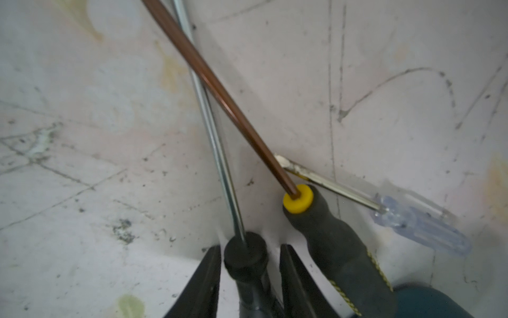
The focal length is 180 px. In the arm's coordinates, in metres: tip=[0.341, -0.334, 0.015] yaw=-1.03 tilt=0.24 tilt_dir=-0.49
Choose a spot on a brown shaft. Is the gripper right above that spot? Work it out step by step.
Brown shaft: pixel (168, 24)
Where the gripper would land: (251, 256)
Gap right in the picture ≈ -0.027 m
Gap up in the picture ≈ 0.097 m
Picture right, in the arm's axes = (cos(yaw), sin(yaw)) = (cos(-1.03), sin(-1.03)) = (0.515, -0.857)
Picture up, in the arm's axes = (-sin(yaw), cos(yaw)) = (0.857, 0.515)
Move = gap right × picture right + gap up × picture up = -0.027 × (0.515, -0.857) + 0.097 × (0.857, 0.515) = (0.069, 0.073) m
Goal = tip + move = (0.341, -0.334) + (0.069, 0.073) = (0.410, -0.261) m
Length of the move = √(0.069² + 0.073²) = 0.100 m
Lined up (within 0.02 m)? 0.100 ≥ 0.02, so no
